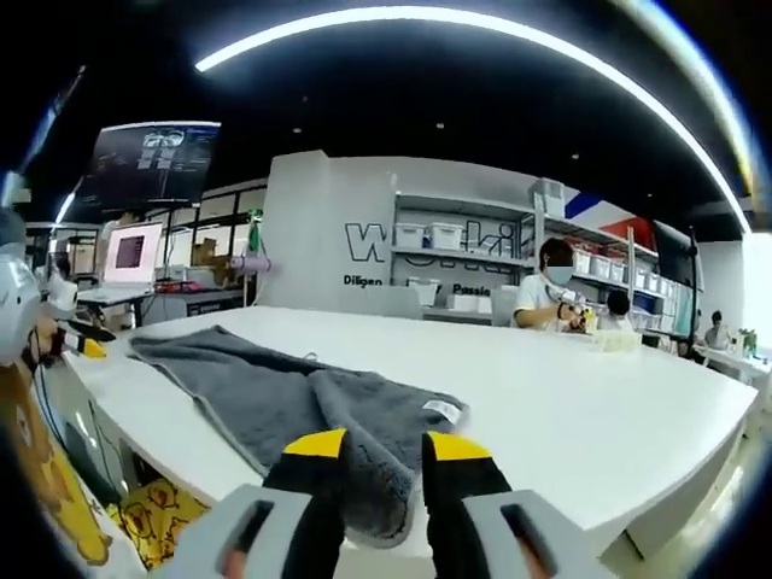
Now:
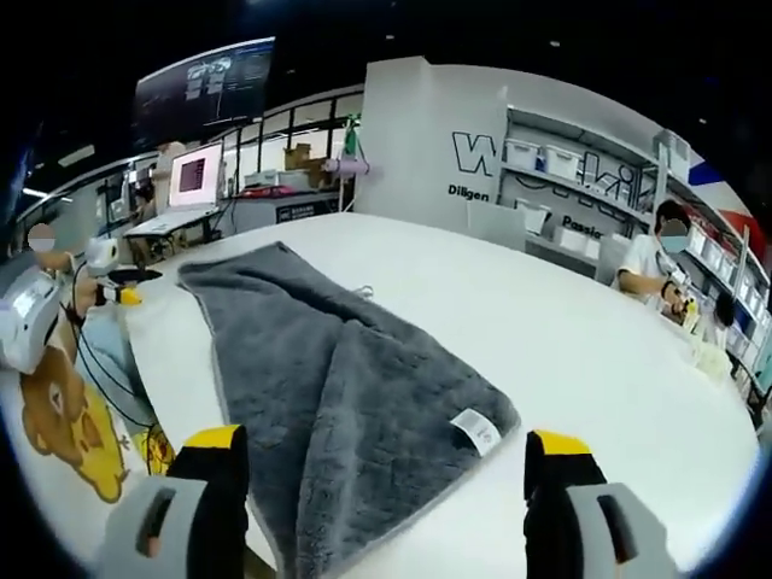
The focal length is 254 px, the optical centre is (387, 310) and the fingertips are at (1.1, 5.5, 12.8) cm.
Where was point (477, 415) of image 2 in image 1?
[437, 402]
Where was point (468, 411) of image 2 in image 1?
[430, 401]
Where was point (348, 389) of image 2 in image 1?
[341, 407]
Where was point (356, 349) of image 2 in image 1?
[331, 385]
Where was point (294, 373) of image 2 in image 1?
[286, 407]
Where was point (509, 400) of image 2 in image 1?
[452, 396]
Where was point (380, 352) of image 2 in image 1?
[349, 386]
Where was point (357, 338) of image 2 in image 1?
[328, 379]
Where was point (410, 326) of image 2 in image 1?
[361, 370]
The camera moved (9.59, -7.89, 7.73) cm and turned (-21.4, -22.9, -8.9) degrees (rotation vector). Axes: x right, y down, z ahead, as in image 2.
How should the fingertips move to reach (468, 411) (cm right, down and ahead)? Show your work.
Match in image 1: (430, 401)
Lens distortion: small
With the camera's turn undone = (430, 401) rotated by (21.4, 22.9, 8.9) degrees = (532, 322)
Shift in y = 322 − 411 = -89 px
Pixels from centre = 322 − 310 = 12 px
Depth = (focal length × move down − pixels from centre × move ahead) ÷ shift = (254 × (-7.89) − 12 × 7.73) ÷ (-89) = (-2004.06 − 92.76) ÷ (-89) = -2096.82 ÷ (-89) = 23.6 cm
Right of the camera ≈ 8.2 cm
Down from the camera ≈ 10.3 cm
From the fingertips = (right, down, depth) − fingertips = (8.2, 10.3, 23.6) − (1.1, 5.5, 12.8) = (7.1, 4.8, 10.8) cm
If I closed now, would that point be between the fingertips? no
